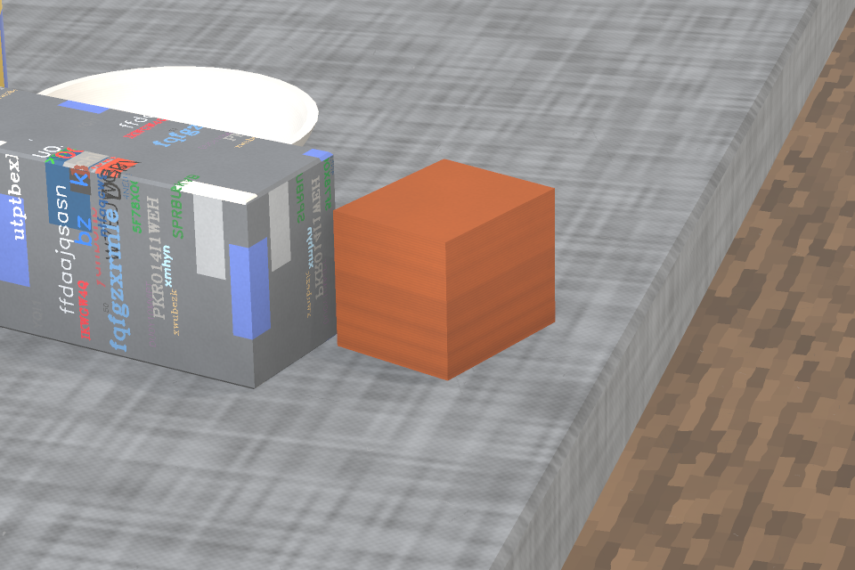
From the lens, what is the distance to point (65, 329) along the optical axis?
2.510 ft

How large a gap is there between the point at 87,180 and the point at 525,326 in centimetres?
11.1

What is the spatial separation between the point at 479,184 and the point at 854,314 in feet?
7.73

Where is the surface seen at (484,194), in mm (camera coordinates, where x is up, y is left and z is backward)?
(22, -14, -757)

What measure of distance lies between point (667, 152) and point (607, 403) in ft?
0.49

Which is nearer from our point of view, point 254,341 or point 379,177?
point 254,341

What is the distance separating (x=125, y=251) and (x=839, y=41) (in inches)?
124.54

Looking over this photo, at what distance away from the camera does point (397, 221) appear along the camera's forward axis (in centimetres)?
74.2

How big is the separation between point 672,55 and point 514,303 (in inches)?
8.61

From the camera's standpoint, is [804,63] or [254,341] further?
[804,63]

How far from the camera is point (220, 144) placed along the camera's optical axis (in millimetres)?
756

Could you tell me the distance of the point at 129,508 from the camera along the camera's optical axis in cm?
68.6

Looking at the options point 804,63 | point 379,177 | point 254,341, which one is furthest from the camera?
point 804,63

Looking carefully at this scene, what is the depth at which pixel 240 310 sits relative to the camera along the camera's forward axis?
73.4cm

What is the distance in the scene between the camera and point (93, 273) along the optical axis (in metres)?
0.75

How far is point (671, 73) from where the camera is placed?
3.090 feet

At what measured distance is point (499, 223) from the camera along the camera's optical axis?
0.74 meters

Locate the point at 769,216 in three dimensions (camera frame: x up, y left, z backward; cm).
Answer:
(7.2, -36.1, -332.2)

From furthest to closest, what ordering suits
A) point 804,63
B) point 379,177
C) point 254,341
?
point 804,63 → point 379,177 → point 254,341

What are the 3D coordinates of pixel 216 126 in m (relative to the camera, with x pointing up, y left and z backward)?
(0.045, 0.059, -0.884)

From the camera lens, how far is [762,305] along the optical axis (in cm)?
310.9

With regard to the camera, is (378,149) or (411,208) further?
(378,149)
